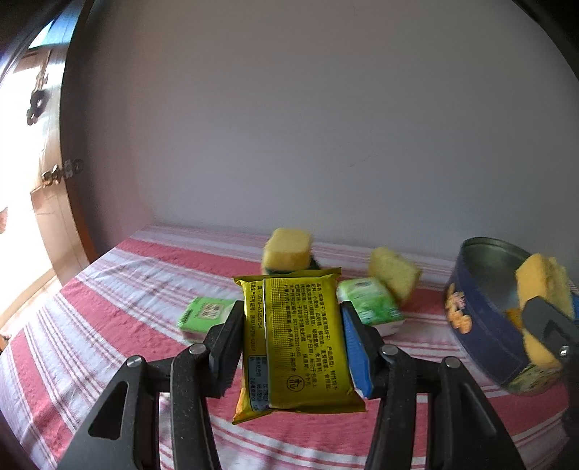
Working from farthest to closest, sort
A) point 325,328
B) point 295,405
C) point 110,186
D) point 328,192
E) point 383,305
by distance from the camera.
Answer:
point 110,186 → point 328,192 → point 383,305 → point 325,328 → point 295,405

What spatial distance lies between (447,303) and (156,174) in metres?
0.559

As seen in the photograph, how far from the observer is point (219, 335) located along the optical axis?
8.3 cm

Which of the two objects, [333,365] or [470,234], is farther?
[470,234]

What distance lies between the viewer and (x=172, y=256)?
12.80 inches

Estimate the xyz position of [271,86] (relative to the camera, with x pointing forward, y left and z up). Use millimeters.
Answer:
(273, 30, 245)

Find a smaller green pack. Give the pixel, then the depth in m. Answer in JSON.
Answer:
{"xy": [206, 315], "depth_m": 0.185}

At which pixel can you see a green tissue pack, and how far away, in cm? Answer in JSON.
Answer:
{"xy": [369, 306], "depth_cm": 19.2}

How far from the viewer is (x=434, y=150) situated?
25.2cm

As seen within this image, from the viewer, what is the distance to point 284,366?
8.2cm

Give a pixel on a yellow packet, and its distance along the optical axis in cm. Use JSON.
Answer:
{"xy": [297, 344], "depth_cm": 8.8}

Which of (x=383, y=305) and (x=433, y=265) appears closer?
(x=383, y=305)

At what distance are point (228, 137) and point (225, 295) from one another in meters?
0.255

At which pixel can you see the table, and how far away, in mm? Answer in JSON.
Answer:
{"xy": [109, 289], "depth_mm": 240}

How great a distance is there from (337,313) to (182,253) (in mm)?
308

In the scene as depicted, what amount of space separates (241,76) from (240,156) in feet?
0.459

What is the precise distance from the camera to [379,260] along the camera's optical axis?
9.17 inches

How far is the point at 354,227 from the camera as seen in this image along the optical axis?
13.60 inches

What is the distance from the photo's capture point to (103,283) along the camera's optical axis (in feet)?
0.818

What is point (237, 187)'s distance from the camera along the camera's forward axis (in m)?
0.368

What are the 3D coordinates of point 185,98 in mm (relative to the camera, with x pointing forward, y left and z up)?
(309, 195, 277)
